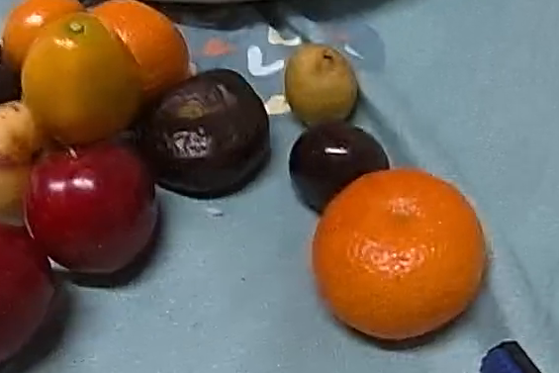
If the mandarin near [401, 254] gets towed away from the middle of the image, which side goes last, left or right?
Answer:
left
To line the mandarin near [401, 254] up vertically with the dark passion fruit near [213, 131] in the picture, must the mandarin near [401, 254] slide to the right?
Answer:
no
